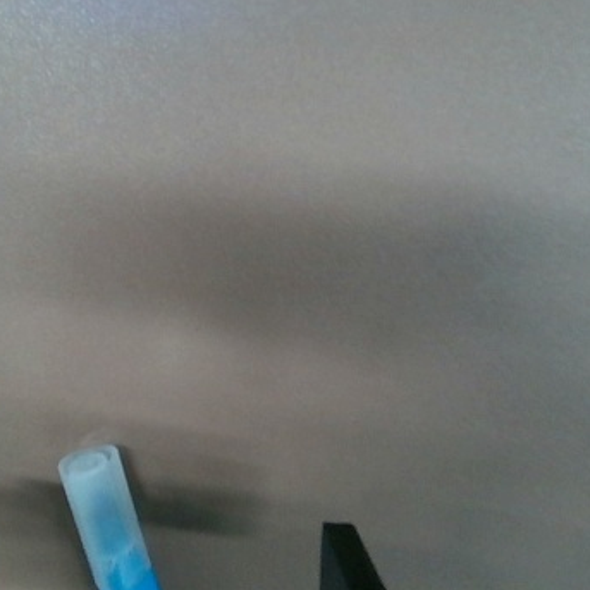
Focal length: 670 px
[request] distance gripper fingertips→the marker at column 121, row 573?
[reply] 0.013 m
